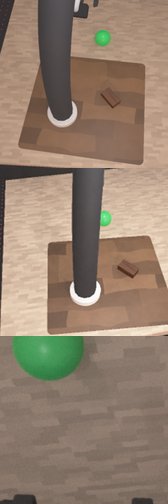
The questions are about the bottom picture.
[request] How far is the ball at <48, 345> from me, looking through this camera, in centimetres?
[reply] Roughly 24.8 centimetres.
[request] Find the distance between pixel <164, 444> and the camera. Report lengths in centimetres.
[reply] Roughly 37.7 centimetres.
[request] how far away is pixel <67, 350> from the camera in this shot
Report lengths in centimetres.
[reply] Roughly 25.4 centimetres.
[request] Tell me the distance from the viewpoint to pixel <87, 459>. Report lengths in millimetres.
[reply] Roughly 401 millimetres.
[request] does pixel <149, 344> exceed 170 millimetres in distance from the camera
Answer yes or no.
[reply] Yes.
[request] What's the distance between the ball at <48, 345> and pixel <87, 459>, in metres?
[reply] Roughly 0.186 metres.
